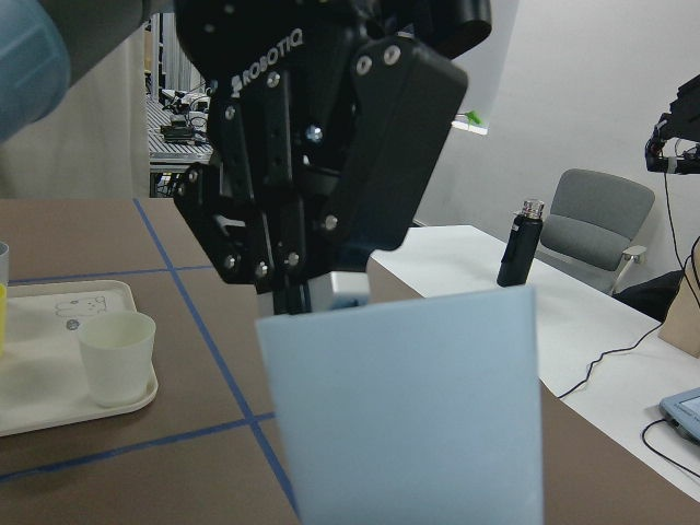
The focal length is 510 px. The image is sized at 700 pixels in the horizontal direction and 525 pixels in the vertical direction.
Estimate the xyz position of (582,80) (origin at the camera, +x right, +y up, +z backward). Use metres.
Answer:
(1.192, 0.931, -2.606)

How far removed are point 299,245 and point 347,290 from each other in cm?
2.3

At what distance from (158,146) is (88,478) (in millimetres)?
1612

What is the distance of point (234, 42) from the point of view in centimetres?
19.4

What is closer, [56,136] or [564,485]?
[564,485]

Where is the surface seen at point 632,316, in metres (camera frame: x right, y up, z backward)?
(0.693, -0.138, -1.245)

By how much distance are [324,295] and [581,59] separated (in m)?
2.90

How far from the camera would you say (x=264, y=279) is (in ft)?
0.61

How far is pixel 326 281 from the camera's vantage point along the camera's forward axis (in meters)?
0.17

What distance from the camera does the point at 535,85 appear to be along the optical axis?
112.24 inches

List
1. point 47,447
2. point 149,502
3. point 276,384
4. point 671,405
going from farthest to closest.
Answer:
point 671,405
point 47,447
point 149,502
point 276,384

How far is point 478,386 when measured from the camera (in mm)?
138

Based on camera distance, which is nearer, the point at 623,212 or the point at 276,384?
the point at 276,384

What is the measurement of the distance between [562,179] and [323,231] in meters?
2.69

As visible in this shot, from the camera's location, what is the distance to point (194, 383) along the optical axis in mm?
603

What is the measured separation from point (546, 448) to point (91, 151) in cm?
156.7

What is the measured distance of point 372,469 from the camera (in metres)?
0.14

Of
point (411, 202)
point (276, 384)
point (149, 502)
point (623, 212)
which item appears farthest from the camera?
point (623, 212)

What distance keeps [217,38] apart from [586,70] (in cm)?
283.4

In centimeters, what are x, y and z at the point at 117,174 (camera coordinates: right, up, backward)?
(-77.4, 28.6, -167.3)

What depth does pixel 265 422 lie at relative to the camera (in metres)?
0.56

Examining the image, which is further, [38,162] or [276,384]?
[38,162]

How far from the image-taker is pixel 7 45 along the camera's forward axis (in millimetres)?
184
